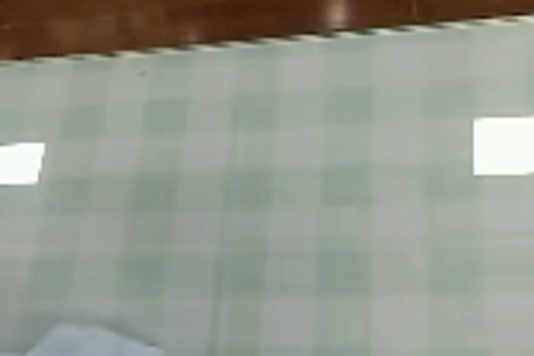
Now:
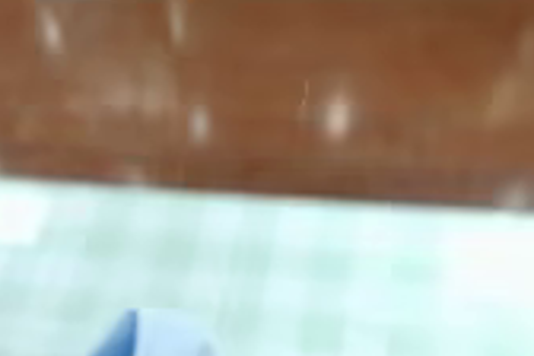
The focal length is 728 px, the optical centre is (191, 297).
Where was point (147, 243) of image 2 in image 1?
[137, 117]
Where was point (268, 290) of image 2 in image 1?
[282, 149]
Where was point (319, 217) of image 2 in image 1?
[333, 59]
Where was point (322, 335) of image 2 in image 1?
[352, 188]
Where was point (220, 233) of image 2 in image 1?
[220, 94]
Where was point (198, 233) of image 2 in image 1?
[194, 98]
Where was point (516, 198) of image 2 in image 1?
out of view
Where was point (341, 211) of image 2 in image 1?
[358, 48]
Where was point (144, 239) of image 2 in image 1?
[133, 114]
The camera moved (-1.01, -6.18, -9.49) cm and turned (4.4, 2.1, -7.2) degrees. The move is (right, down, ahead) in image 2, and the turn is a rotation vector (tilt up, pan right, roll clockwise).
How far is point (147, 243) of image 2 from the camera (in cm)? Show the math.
In image 1: (137, 117)
Lens distortion: small
With the camera's turn undone = (137, 117) rotated by (-4.4, -2.1, 7.2) degrees = (130, 168)
Parallax in y = 168 − 243 = -75 px
Pixels from centre = 168 − 297 = -129 px
Depth = (focal length × move down − pixels from centre × move ahead) ÷ parallax = (728 × (-6.18) − (-129) × (-9.49)) ÷ (-75) = (-4499.04 − 1224.21) ÷ (-75) = -5723.25 ÷ (-75) = 76.3 cm
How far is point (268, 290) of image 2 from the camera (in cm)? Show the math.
In image 1: (282, 149)
Lens distortion: small
With the camera's turn undone = (282, 149) rotated by (-4.4, -2.1, 7.2) degrees = (268, 217)
Parallax in y = 217 − 290 = -73 px
Pixels from centre = 217 − 297 = -80 px
Depth = (focal length × move down − pixels from centre × move ahead) ÷ parallax = (728 × (-6.18) − (-80) × (-9.49)) ÷ (-73) = (-4499.04 − 759.2) ÷ (-73) = -5258.24 ÷ (-73) = 72.0 cm
